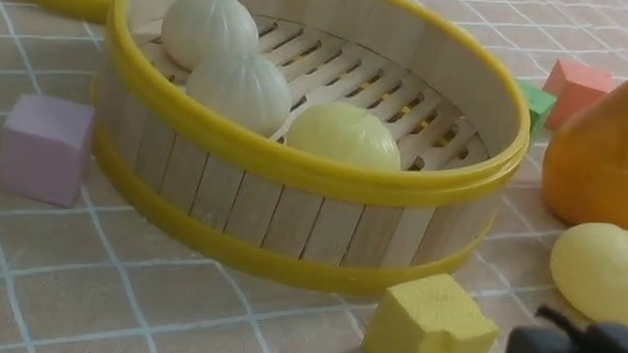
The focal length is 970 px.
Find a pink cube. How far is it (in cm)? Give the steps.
Location: (44, 136)
Edges: (32, 198), (57, 98)
Size in pixels = √((57 − 32)² + (198 − 98)²) = 103 px
Physical size ≈ 4.7 cm
Distance = focal length × physical size / size in pixels = 970 × 4.7 / 103 = 44.3 cm
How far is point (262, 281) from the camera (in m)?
0.432
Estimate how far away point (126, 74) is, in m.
0.441
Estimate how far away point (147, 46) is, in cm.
51.9
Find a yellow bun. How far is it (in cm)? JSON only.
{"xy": [602, 263], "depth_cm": 45.4}
